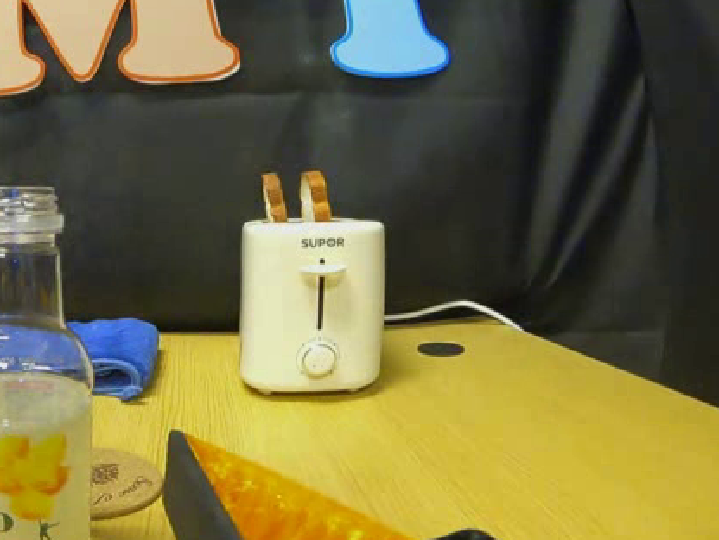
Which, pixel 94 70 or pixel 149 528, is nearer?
pixel 149 528

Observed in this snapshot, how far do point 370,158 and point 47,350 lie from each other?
0.567 m

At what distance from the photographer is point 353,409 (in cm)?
45.6

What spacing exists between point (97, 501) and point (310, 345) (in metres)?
0.235

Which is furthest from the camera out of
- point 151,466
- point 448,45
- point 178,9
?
point 448,45

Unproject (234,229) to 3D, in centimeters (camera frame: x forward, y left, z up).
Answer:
(65.7, 15.4, 5.7)

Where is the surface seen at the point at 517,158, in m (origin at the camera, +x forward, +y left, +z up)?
(0.737, -0.236, 0.156)

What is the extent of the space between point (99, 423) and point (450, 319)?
20.81 inches

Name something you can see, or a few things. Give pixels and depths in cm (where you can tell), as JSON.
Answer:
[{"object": "clear water bottle", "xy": [14, 414]}, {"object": "round coaster", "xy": [127, 480], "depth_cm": 28.5}]

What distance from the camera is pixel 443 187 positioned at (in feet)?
2.346

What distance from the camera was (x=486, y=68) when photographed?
0.703 meters

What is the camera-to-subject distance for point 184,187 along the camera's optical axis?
627 mm

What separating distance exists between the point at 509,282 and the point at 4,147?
2.361 feet

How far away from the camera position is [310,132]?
65.6cm

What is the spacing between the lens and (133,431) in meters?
0.368

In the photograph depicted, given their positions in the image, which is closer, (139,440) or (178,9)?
(139,440)

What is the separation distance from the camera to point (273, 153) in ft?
2.130

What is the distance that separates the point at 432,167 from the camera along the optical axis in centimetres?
70.5
